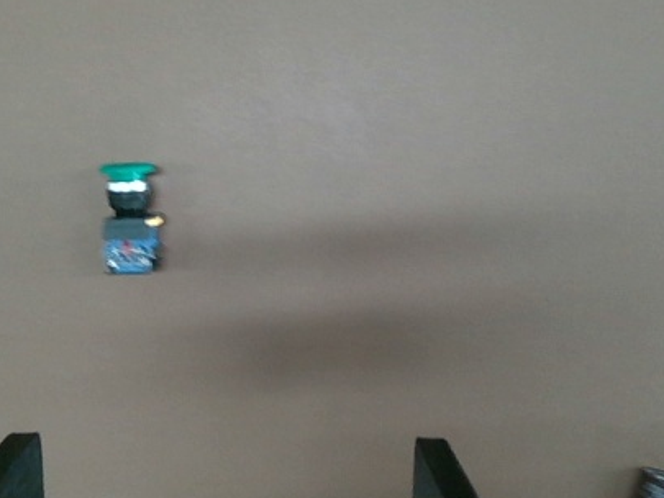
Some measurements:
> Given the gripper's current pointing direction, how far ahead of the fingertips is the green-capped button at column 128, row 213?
Close to 29.1 centimetres.
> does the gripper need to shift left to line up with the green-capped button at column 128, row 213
yes
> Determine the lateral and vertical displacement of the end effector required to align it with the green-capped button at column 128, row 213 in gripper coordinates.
Move 9.1 centimetres left and 3.3 centimetres up.
